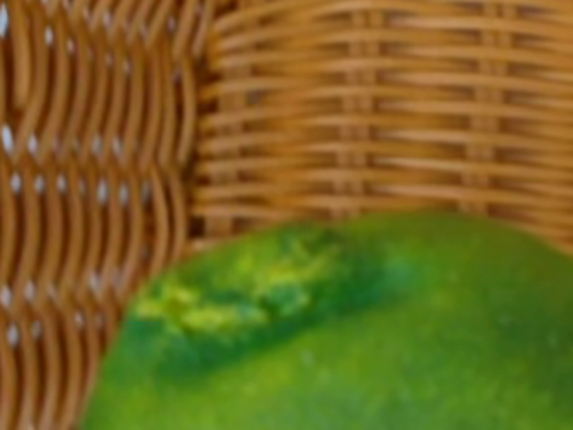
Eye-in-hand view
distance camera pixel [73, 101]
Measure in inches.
7.0
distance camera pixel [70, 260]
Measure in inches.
7.0
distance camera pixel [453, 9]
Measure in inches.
7.6
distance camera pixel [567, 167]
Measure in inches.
7.5
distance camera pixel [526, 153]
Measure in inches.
7.6
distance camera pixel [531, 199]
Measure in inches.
7.6
